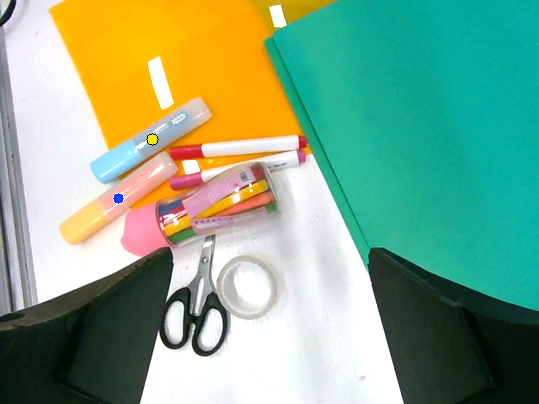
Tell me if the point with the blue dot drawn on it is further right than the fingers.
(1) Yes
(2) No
2
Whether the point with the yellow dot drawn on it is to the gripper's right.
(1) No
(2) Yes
1
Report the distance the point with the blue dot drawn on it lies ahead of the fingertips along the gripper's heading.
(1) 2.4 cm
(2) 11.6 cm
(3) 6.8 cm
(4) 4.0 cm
2
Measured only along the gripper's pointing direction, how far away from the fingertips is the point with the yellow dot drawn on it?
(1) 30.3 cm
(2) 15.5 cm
2
